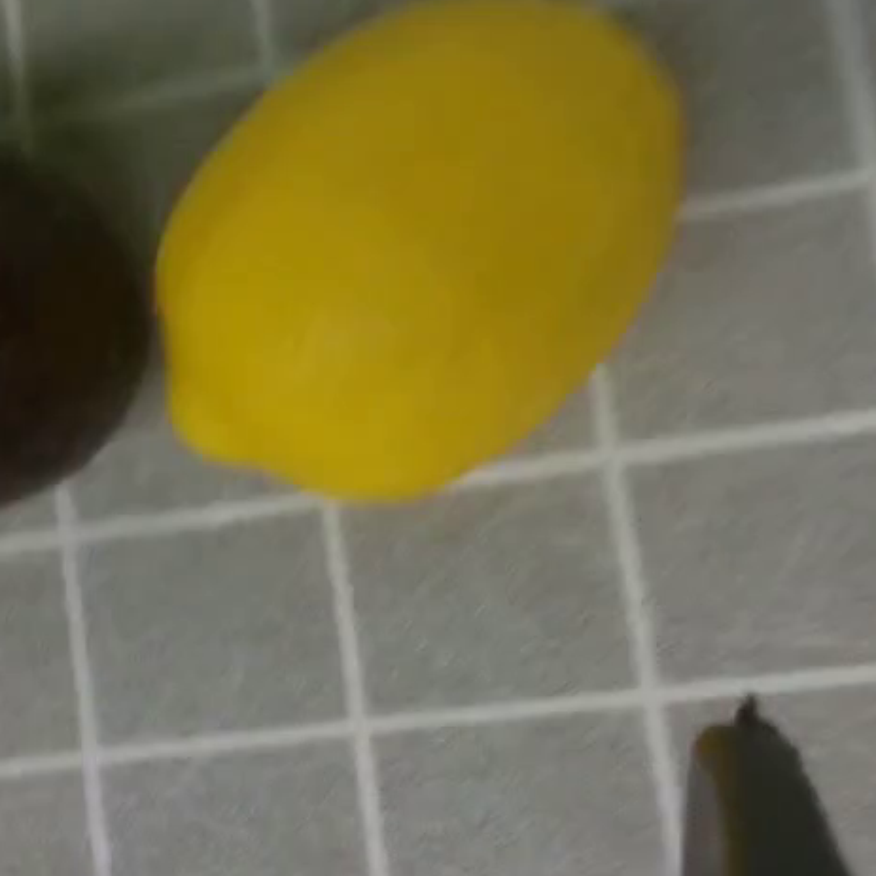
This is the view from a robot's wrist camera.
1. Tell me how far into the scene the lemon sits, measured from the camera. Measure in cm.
It's 23.7 centimeters away.
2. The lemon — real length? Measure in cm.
My estimate is 8.7 centimeters.
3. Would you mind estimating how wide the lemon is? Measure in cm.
My estimate is 6.2 centimeters.
